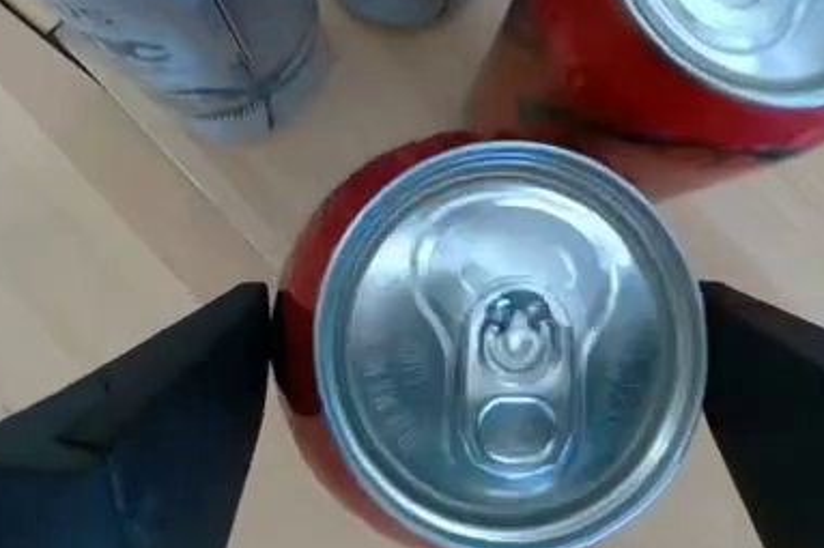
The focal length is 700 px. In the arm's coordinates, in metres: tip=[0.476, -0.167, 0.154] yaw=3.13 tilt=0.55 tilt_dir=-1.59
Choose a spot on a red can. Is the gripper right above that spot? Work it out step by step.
Red can: at (493, 375)
Spot straight below the gripper: (483, 318)
Gap right in the image ≈ -0.001 m
Gap up in the image ≈ -0.008 m
Image right, in the arm's axes = (cos(yaw), sin(yaw)) = (cos(3.13), sin(3.13)) = (-1.000, 0.012)
Image up, in the arm's axes = (-sin(yaw), cos(yaw)) = (-0.012, -1.000)
Move = gap right × image right + gap up × image up = -0.001 × (-1.000, 0.012) + (-0.008) × (-0.012, -1.000) = (0.001, 0.008) m
New position = tip + move = (0.476, -0.167) + (0.001, 0.008) = (0.477, -0.159) m
Distance to move = √(0.001² + 0.008²) = 0.008 m
Lined up (within 0.02 m)? 0.008 < 0.02, so yes
